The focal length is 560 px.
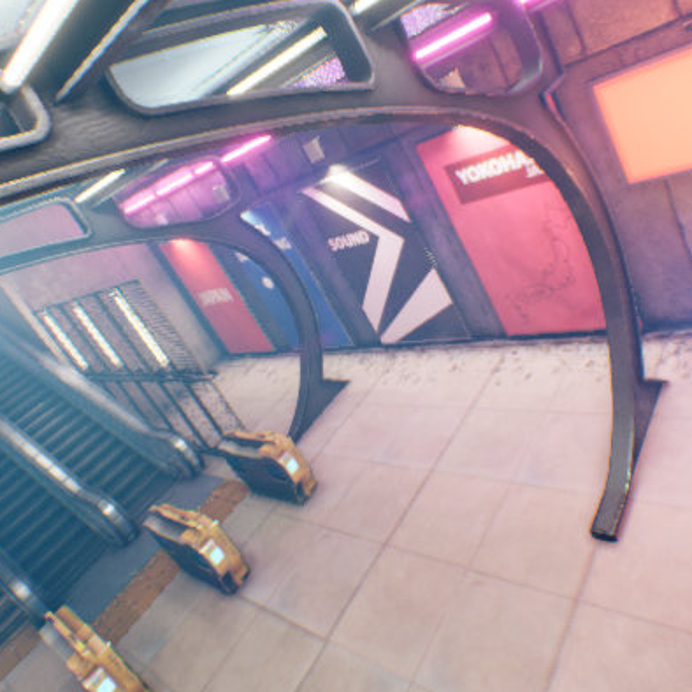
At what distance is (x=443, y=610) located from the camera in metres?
7.58

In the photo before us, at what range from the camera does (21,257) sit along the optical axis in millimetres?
9207

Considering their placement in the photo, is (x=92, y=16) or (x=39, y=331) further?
(x=39, y=331)

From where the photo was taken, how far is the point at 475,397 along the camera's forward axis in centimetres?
1083

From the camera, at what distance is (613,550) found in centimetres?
701

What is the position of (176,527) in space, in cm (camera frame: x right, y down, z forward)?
(-291, 303, 1019)

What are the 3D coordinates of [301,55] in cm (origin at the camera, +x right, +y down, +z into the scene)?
(-45, -294, 533)

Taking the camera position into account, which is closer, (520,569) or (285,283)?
(520,569)

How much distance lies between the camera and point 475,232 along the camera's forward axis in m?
10.3

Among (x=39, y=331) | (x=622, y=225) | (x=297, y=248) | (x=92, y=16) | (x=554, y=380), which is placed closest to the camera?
(x=92, y=16)

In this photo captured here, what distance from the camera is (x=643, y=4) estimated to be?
6589mm

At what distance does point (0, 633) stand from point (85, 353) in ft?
24.3

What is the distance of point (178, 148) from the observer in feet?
11.1

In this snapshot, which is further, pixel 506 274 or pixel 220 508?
pixel 220 508

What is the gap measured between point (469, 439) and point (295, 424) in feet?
14.5

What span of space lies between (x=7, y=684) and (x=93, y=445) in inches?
226

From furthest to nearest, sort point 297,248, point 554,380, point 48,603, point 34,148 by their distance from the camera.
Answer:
point 297,248, point 48,603, point 554,380, point 34,148

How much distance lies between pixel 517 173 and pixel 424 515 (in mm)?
5684

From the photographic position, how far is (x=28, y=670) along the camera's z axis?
11065 millimetres

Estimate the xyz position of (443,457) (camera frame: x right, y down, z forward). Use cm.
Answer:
(167, 183, 992)

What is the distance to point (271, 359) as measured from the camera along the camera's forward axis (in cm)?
1785

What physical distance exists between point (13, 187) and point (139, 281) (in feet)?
27.3

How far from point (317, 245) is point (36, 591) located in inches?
353
